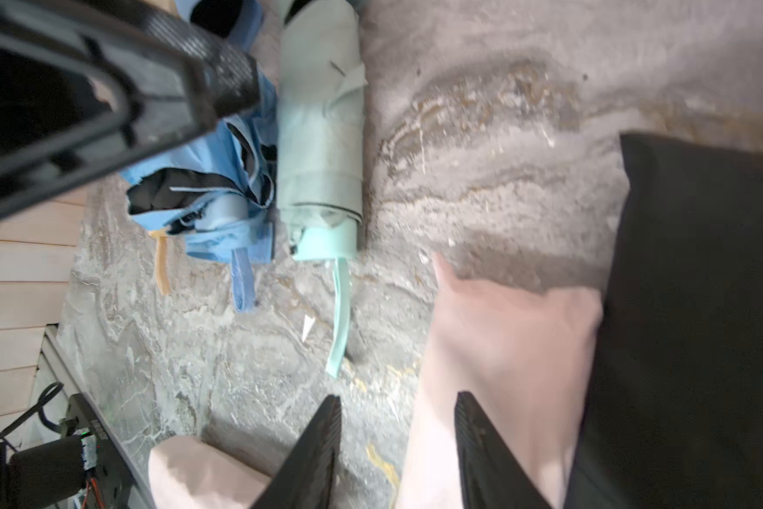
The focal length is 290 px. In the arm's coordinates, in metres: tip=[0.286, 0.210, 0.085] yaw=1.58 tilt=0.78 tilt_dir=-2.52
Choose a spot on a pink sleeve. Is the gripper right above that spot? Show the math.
Pink sleeve: pixel (506, 348)
Going straight down, the gripper lands at: (472, 364)
Offset right in the picture ≈ 0.026 m
Offset up in the picture ≈ 0.016 m
Picture right, in the arm's axes = (cos(yaw), sin(yaw)) = (cos(1.58), sin(1.58)) = (-0.009, 1.000)
Picture up, in the arm's axes = (-sin(yaw), cos(yaw)) = (-1.000, -0.009)
Move = offset right × picture right + offset up × picture up = 0.026 × (-0.009, 1.000) + 0.016 × (-1.000, -0.009) = (-0.016, 0.026) m
Target = tip + move = (0.286, 0.210) + (-0.016, 0.026) = (0.270, 0.236) m
Distance to move = √((-0.016)² + 0.026²) = 0.031 m
Lined up (within 0.02 m)? 0.031 ≥ 0.02, so no
